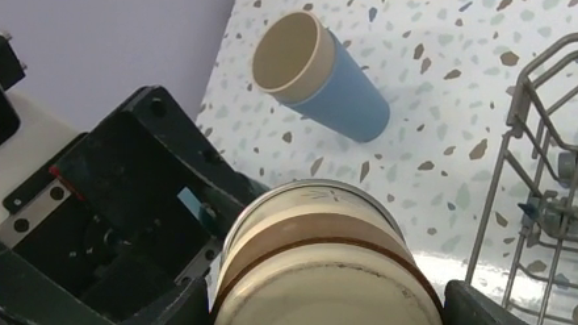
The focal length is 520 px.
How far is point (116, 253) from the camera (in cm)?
24.9
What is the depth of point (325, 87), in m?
0.499
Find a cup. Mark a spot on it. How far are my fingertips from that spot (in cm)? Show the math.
Where the fingertips would meet: pixel (327, 292), depth ≈ 14.9 cm
Cup: pixel (305, 78), depth ≈ 47.9 cm
Forward = object depth − fingertip depth = 47.9 − 14.9 = 33.0 cm
Right of the fingertips ≈ -2.3 cm
Down from the fingertips ≈ -15.9 cm
Distance = √(forward² + right² + down²) = √(33.0² + (-2.3)² + (-15.9)²) = 36.7 cm
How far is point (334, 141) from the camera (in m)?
0.643
